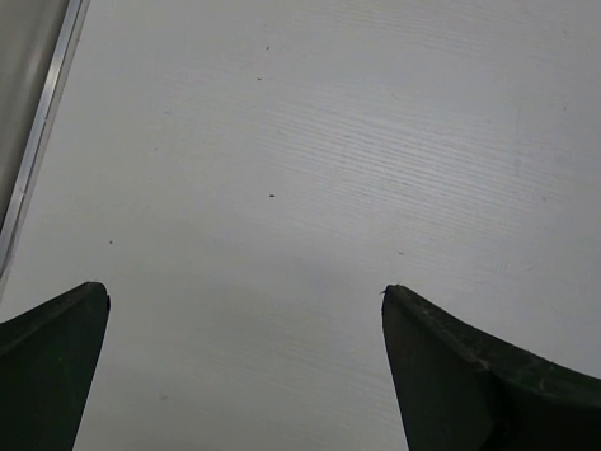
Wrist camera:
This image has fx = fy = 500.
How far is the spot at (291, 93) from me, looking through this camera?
40.3 centimeters

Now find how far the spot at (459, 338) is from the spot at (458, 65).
35.1 centimeters

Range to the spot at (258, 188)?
39.7 centimeters

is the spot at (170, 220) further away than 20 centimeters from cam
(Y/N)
Y

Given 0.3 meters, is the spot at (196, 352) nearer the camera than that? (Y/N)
N

